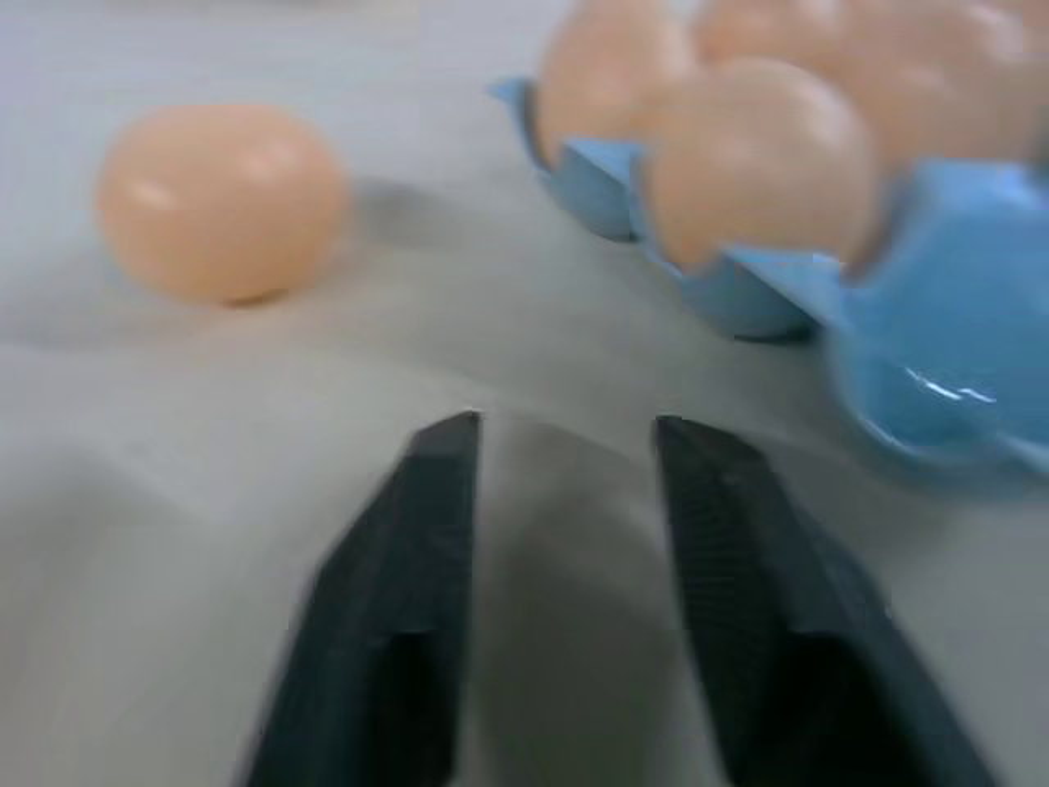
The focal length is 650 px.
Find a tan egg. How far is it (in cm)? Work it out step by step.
Location: (762, 159)
Opposite edges: (646, 169), (875, 157)
Span in pixels = √((875 − 646)² + (169 − 157)²) = 229 px
Actual span ≈ 3.8 cm
Depth = focal length × actual span / span in pixels = 650 × 3.8 / 229 = 10.8 cm
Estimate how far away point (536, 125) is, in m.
0.140
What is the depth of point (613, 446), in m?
0.109
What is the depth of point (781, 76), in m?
0.105
